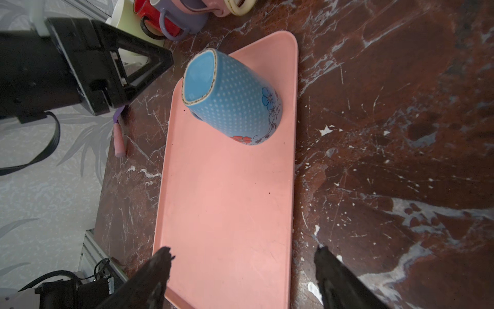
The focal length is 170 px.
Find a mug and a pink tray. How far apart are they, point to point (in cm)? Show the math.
Mug: at (229, 97), depth ≈ 16.2 cm
Pink tray: at (225, 208), depth ≈ 25.7 cm
Difference across the image ≈ 12.4 cm
Depth difference = 25.7 − 16.2 = 9.5 cm
Distance = √(difference across the image² + depth difference²) = √(12.4² + 9.5²) = 15.6 cm
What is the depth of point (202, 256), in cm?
27.0
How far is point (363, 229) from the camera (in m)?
0.160
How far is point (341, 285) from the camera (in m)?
0.069
